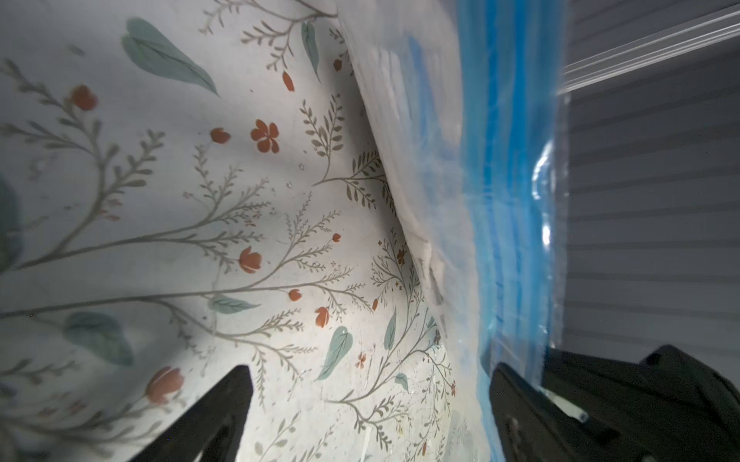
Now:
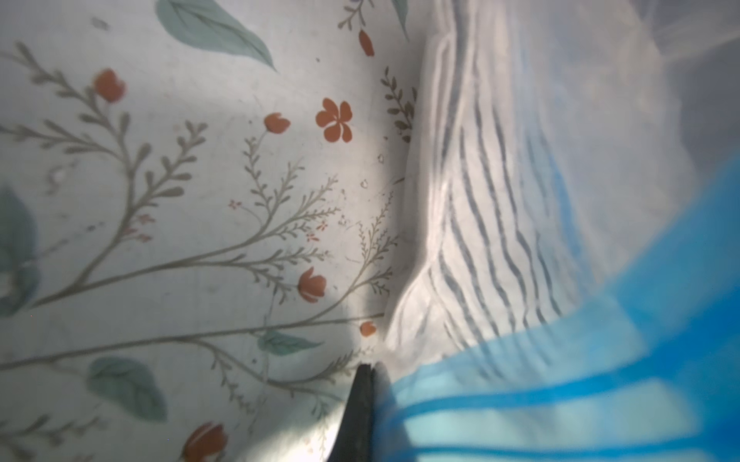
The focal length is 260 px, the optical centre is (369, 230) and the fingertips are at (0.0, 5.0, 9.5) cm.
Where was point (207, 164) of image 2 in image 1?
[165, 163]
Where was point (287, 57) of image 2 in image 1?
[227, 87]
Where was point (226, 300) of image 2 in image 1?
[181, 269]
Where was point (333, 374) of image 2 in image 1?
[269, 329]
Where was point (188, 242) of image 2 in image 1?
[149, 222]
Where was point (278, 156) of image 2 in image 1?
[222, 160]
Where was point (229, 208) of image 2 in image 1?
[183, 197]
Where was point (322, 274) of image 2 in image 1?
[258, 252]
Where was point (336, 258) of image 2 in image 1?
[269, 240]
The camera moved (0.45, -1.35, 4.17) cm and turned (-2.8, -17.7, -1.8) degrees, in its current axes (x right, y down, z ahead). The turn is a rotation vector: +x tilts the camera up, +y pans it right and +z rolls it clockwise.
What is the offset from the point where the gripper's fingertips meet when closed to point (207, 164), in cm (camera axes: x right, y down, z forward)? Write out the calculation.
Match in image 1: (165, 163)
Lens distortion: small
With the camera's turn undone = (165, 163) rotated by (2.8, 17.7, 1.8) degrees = (272, 157)
Disparity in x = 272 - 207 = 65 px
Pixels from centre = 272 - 369 = -97 px
Depth = (focal length * move right - pixels from centre * move ahead) / disparity = (260 * 0.45 - (-97) * 4.17) / 65 = (117 - (-404.49)) / 65 = 521.49 / 65 = 8.0 cm
Right of the camera = (x - centre x) * depth / focal length = (207 - 369) * 8.0 / 260 = -5.0 cm
Down from the camera = (y - centre y) * depth / focal length = (164 - 230) * 8.0 / 260 = -2.0 cm
Offset = (right, down, depth) - fingertips = (-5.0, -2.0, 8.0) - (0.0, 5.0, 9.5) = (-5.0, -7.0, -1.5) cm
Would closing now pinch that exact spot? no
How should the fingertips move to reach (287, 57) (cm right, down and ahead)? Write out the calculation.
Match in image 1: (227, 87)
Lens distortion: small
With the camera's turn undone = (227, 87) rotated by (2.8, 17.7, 1.8) degrees = (321, 83)
Disparity in x = 321 - 287 = 34 px
Pixels from centre = 321 - 369 = -48 px
Depth = (focal length * move right - pixels from centre * move ahead) / disparity = (260 * 0.45 - (-48) * 4.17) / 34 = (117 - (-200.16)) / 34 = 317.16 / 34 = 9.3 cm
Right of the camera: about -2.9 cm
Down from the camera: about -5.8 cm
Offset = (right, down, depth) - fingertips = (-2.9, -5.8, 9.3) - (0.0, 5.0, 9.5) = (-2.9, -10.8, -0.2) cm
Would closing now pinch that exact spot? no
